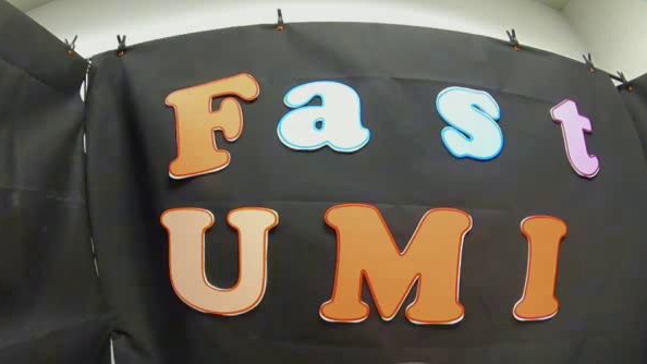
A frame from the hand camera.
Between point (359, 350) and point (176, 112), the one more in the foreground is point (359, 350).
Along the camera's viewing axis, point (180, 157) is 947 millimeters out.
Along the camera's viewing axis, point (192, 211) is 904 millimeters out.
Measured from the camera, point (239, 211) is 888 millimeters away.
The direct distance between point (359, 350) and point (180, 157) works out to 780 millimeters.
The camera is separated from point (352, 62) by 1002 millimeters.
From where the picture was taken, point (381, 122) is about 937 millimeters away.
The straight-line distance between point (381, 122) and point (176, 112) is 600 millimeters.
